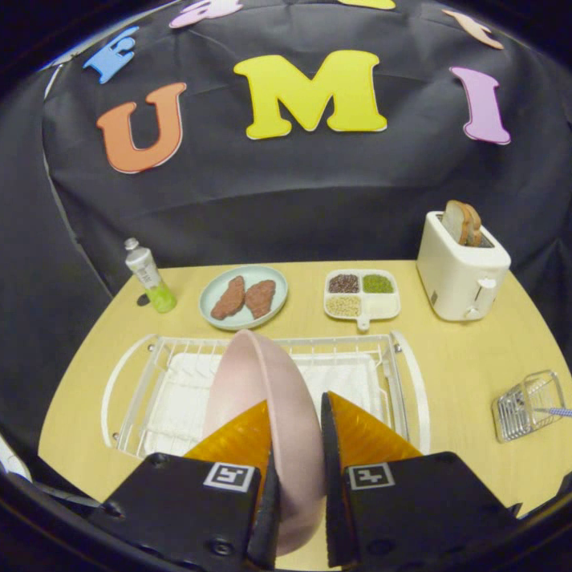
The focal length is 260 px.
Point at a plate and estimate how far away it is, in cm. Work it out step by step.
Position in the image: (254, 273)
Edges: (200, 308), (287, 286)
Span in the image = √((287 - 200)² + (308 - 286)²) = 90 px
Actual span ≈ 20.9 cm
Depth = focal length × actual span / span in the image = 260 × 20.9 / 90 = 60.4 cm
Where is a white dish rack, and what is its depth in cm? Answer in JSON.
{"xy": [347, 366], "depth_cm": 41.5}
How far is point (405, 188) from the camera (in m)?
0.585
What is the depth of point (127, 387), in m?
0.396
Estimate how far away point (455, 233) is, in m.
0.443
